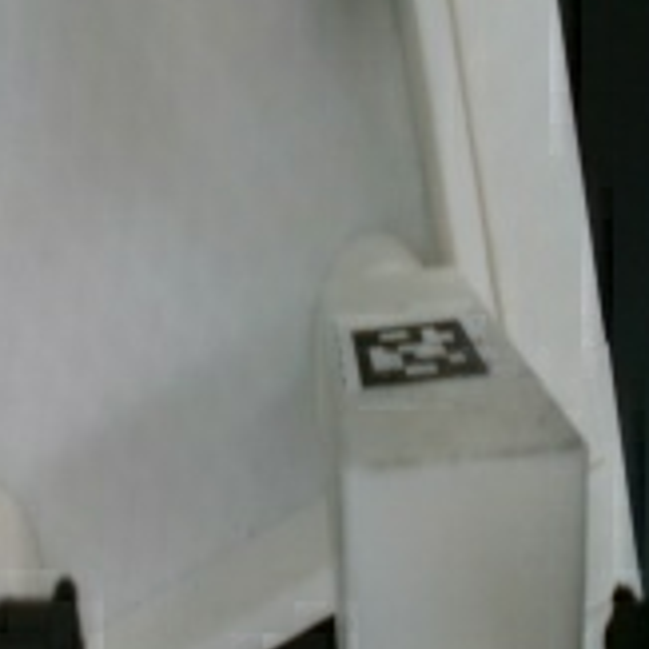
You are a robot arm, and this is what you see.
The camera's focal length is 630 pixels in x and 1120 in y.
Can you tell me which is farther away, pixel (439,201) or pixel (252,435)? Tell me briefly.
The farther one is pixel (252,435).

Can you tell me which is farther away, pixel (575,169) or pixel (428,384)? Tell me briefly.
The farther one is pixel (575,169).

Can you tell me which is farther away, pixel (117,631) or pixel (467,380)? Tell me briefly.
The farther one is pixel (117,631).

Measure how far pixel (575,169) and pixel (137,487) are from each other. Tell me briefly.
120 millimeters or so.

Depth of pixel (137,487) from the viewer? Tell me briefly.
Depth: 172 millimeters.

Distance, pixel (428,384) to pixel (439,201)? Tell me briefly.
About 54 millimeters apart.

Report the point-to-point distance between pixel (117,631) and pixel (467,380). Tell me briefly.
Roughly 116 millimeters in a straight line.

